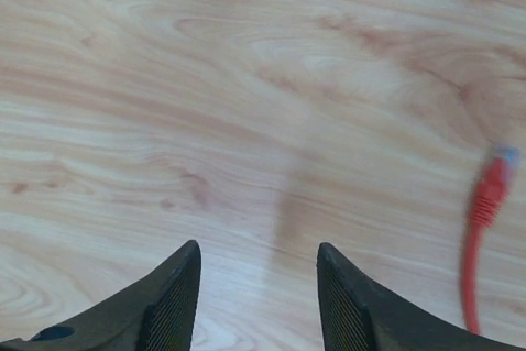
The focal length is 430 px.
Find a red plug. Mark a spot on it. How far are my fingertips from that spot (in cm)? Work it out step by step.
Where the fingertips would meet: at (258, 257), depth ≈ 14.9 cm
Red plug: at (492, 188), depth ≈ 22.9 cm
Ahead = object depth - fingertip depth = 22.9 - 14.9 = 8.0 cm
Right of the fingertips ≈ 12.5 cm
Down from the fingertips ≈ -2.5 cm
Distance = √(ahead² + right² + down²) = √(8.0² + 12.5² + (-2.5)²) = 15.0 cm
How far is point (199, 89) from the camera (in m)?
0.25
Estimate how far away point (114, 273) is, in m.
0.26
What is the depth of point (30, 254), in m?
0.27
